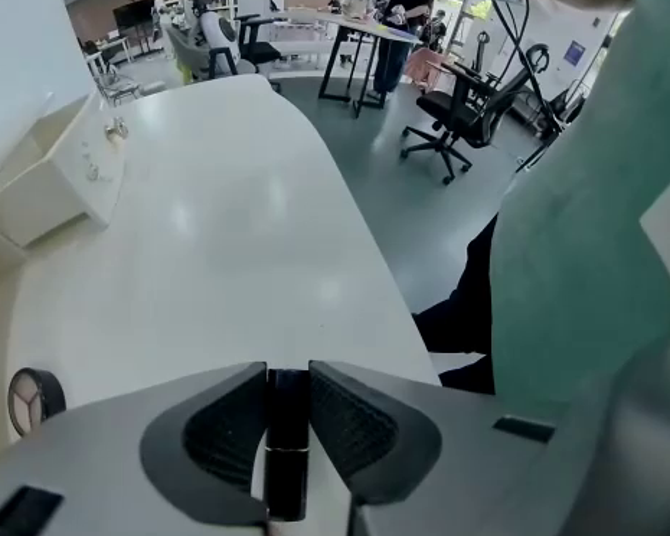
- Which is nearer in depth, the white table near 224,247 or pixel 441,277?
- The white table near 224,247.
